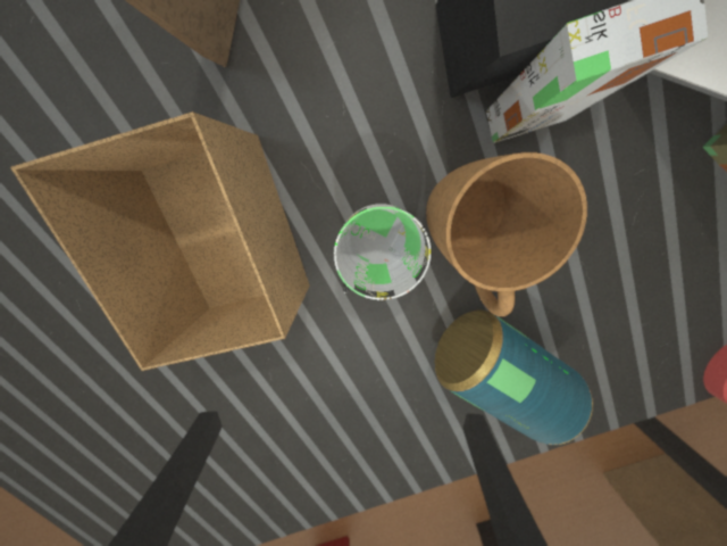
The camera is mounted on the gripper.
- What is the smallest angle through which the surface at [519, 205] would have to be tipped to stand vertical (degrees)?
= 7
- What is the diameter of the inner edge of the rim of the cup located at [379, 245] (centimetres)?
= 6.2
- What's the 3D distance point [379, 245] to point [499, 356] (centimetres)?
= 12.5
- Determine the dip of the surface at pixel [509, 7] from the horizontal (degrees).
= 0
